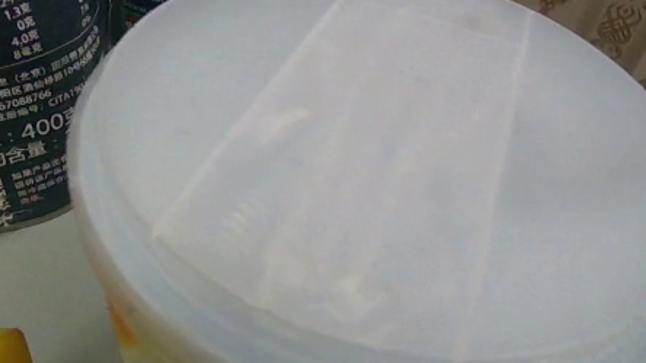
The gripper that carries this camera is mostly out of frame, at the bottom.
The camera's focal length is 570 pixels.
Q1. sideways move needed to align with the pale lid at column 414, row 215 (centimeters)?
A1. 1.2 centimeters right

